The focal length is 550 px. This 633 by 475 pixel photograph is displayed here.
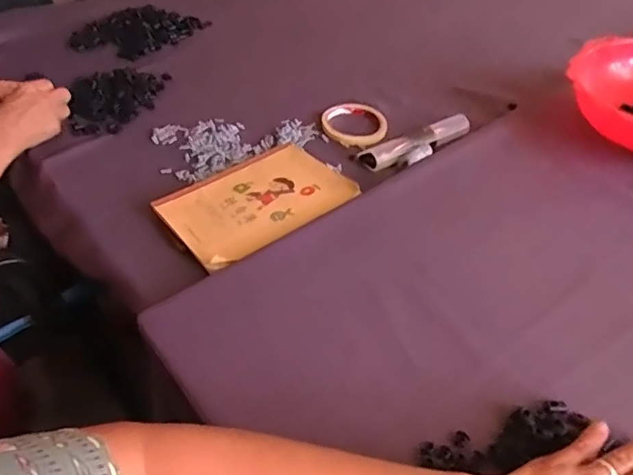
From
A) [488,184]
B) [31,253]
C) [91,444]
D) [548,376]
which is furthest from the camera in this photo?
[31,253]

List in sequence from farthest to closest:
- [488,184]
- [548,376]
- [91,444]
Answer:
[488,184]
[548,376]
[91,444]

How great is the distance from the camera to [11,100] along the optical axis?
2.330 feet

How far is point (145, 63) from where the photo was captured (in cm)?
100.9

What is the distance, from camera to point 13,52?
38.94 inches

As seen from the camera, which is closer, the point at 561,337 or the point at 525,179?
the point at 561,337

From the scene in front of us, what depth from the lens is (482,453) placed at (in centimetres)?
41.9

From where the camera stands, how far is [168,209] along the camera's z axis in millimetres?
641

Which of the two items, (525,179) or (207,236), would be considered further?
(525,179)

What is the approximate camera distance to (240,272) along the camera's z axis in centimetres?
55.1

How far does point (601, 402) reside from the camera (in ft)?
1.543

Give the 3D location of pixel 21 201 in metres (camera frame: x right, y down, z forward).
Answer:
(-0.413, -0.051, 0.738)

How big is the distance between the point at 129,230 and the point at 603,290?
546 millimetres

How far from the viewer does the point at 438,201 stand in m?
0.642

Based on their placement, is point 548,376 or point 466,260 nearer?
point 548,376

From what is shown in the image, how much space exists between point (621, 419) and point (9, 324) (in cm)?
75.2

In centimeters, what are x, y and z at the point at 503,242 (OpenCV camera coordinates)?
(20.0, 0.6, 60.1)

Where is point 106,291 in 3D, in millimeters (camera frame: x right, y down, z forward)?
(-336, 86, 849)

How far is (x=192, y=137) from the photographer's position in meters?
0.769

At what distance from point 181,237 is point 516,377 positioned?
1.207 feet

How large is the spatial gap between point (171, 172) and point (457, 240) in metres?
0.373

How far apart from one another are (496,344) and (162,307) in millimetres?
312

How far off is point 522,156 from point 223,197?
0.381 m
